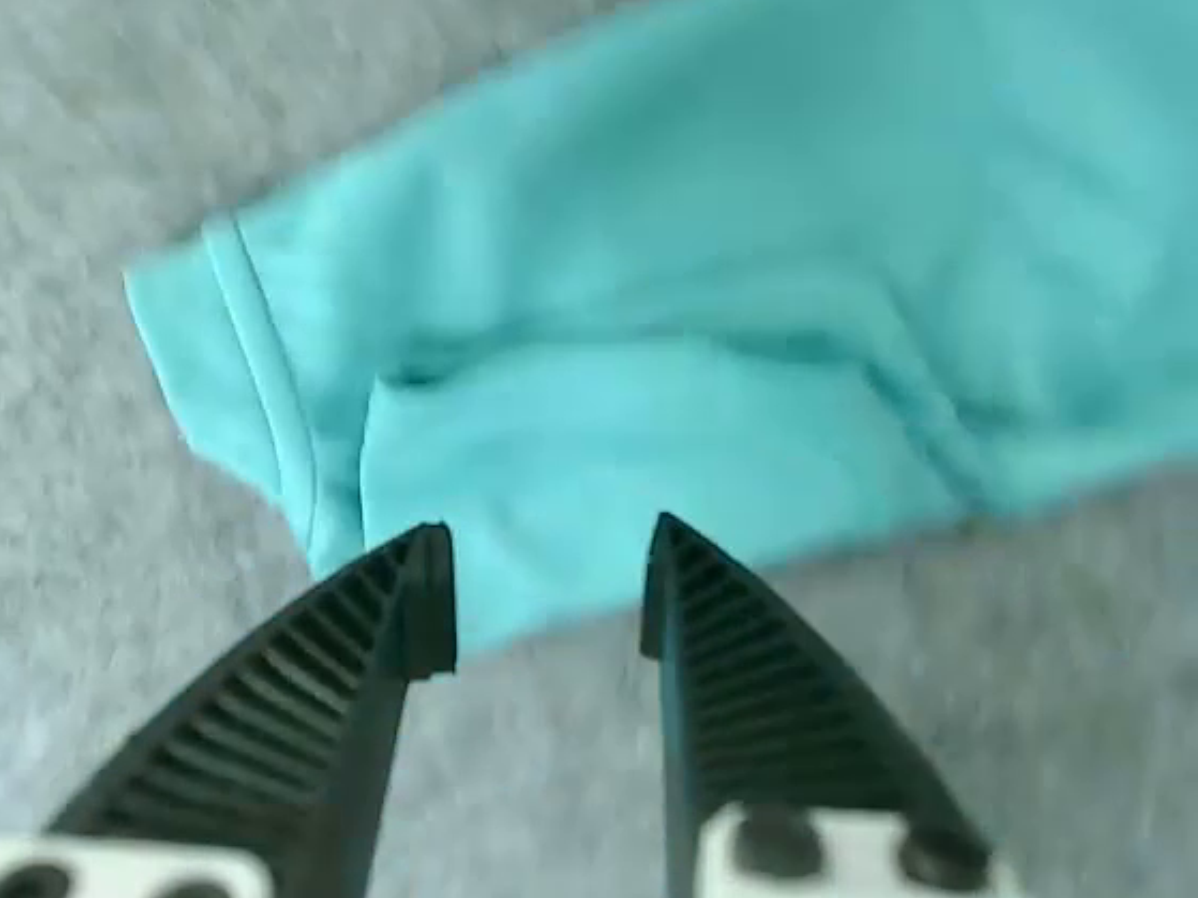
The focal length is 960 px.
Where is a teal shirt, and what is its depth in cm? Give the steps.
Position in the image: (684, 307)
Edges: (636, 9), (810, 550)
Span in the image = sqrt((810 - 636)^2 + (550 - 9)^2) = 568 px
True span: about 12.5 cm
Depth = focal length * true span / span in the image = 960 * 12.5 / 568 = 21.1 cm
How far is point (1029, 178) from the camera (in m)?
0.210
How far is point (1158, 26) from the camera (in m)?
0.205
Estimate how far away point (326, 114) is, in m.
0.232
